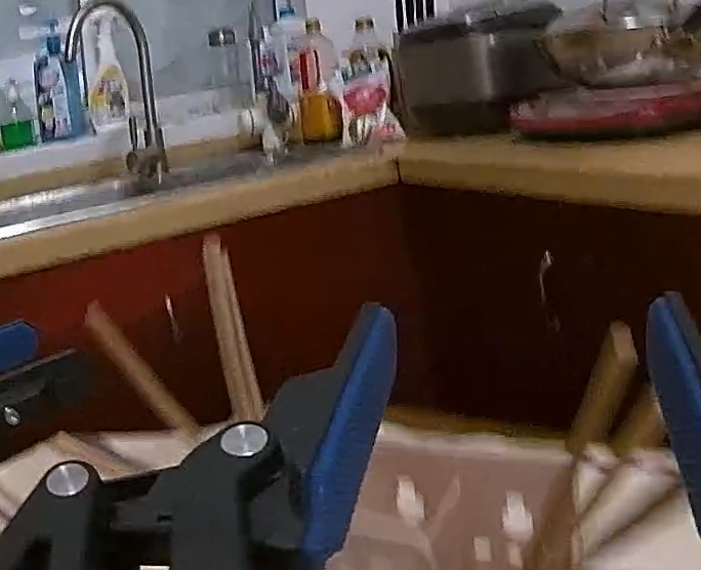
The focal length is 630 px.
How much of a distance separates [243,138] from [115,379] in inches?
28.66

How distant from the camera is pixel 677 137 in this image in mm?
720

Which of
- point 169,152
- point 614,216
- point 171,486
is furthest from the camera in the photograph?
point 169,152

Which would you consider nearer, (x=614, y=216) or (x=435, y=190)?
(x=614, y=216)

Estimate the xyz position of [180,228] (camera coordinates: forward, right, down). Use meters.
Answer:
(0.859, -0.239, -0.070)

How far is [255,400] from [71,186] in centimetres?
112.1

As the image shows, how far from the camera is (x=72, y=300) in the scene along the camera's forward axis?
80.8cm

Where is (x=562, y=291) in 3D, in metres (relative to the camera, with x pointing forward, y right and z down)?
(0.754, 0.261, 0.012)

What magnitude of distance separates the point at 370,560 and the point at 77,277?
67.6cm

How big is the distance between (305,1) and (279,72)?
0.26 meters

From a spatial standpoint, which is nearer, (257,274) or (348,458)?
(348,458)

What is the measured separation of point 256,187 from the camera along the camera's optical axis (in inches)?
35.71

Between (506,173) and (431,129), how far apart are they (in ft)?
1.25

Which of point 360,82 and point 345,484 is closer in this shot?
point 345,484

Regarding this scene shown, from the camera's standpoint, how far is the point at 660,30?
726 millimetres

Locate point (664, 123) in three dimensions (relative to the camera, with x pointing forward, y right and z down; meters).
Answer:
(0.725, 0.406, -0.205)

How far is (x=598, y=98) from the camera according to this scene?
804mm

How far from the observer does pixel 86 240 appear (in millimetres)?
798

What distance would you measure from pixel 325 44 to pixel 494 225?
69.2cm

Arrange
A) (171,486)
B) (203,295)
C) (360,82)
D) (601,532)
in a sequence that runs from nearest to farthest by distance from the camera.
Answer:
(171,486), (601,532), (203,295), (360,82)

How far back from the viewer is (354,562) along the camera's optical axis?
0.27 meters

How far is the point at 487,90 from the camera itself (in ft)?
3.31

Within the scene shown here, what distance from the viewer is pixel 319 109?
131.2 centimetres
